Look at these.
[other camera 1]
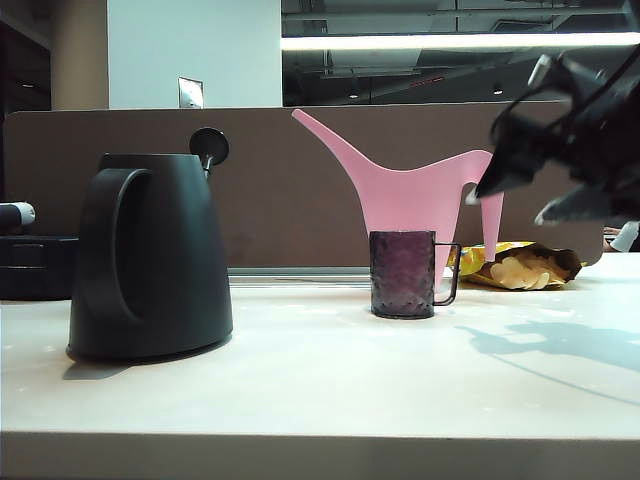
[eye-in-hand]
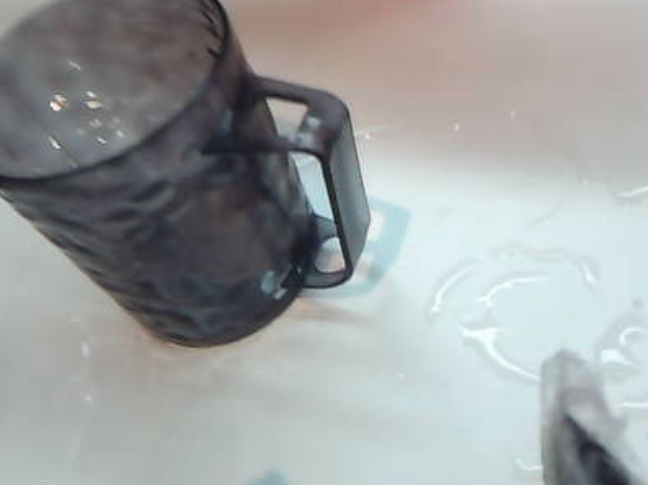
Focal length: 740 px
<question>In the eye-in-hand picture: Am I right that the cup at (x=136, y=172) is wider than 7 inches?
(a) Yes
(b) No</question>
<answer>(b) No</answer>
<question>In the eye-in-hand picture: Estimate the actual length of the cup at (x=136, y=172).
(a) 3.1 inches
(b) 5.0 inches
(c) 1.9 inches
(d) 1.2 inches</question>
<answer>(b) 5.0 inches</answer>
